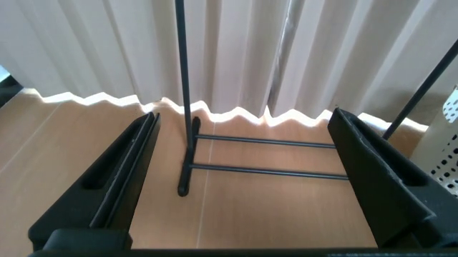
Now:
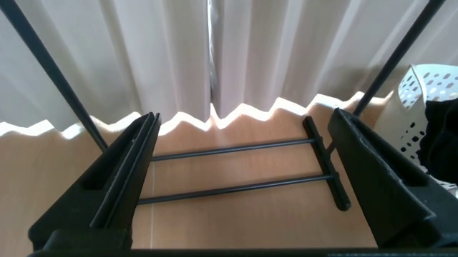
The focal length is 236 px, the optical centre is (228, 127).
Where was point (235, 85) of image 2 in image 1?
[291, 89]
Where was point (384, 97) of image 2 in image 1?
[429, 124]
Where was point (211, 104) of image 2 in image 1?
[266, 105]
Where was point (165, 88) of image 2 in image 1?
[234, 82]
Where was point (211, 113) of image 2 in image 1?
[264, 112]
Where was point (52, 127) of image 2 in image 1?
[137, 101]
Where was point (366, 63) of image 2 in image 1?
[413, 88]
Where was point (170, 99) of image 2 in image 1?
[234, 94]
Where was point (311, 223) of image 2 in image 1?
[344, 215]
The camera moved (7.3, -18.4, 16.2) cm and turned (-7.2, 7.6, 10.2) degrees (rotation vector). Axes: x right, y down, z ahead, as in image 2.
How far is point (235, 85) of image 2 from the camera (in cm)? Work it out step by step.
Same point in image 1: (291, 89)
Lens distortion: small
Corrected for the turn = (291, 89) rotated by (7.2, -7.6, -10.2) degrees = (250, 51)
Disparity in y = 51 − 85 = -34 px
Pixels from centre = 51 − 127 = -76 px
Depth = (focal length × move down − pixels from centre × move ahead) ÷ disparity = (236 × (-18.4) − (-76) × 16.2) ÷ (-34) = (-4342.4 − (-1231.2)) ÷ (-34) = -3111.2 ÷ (-34) = 91.5 cm
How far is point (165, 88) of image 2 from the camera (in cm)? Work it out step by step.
Same point in image 1: (234, 82)
Lens distortion: small
Corrected for the turn = (234, 82) rotated by (7.2, -7.6, -10.2) degrees = (191, 52)
Disparity in y = 52 − 88 = -36 px
Pixels from centre = 52 − 127 = -75 px
Depth = (focal length × move down − pixels from centre × move ahead) ÷ disparity = (236 × (-18.4) − (-75) × 16.2) ÷ (-36) = (-4342.4 − (-1215)) ÷ (-36) = -3127.4 ÷ (-36) = 86.9 cm
